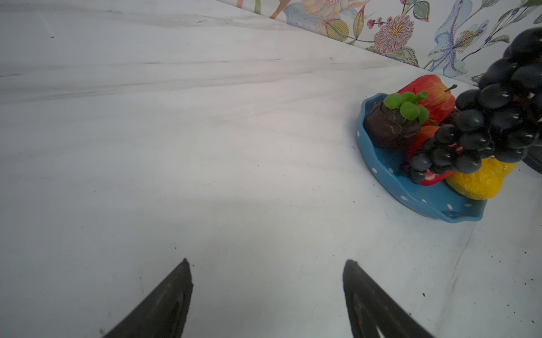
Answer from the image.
As far as I can tell, pixel [106, 189] is 14.8 centimeters from the camera.
In terms of distance to the camera, between pixel [98, 38] and pixel [346, 283] the larger belongs to pixel [98, 38].
Pixel [486, 30] sits 45.7 centimeters from the camera.
In the real scene, pixel [98, 38] and pixel [110, 105] are separated by 10.2 centimeters, point to point.
The distance between the lens and pixel [72, 42] is 20.7 centimeters.
The nearer to the camera, of pixel [291, 112] and pixel [110, 105], is pixel [110, 105].
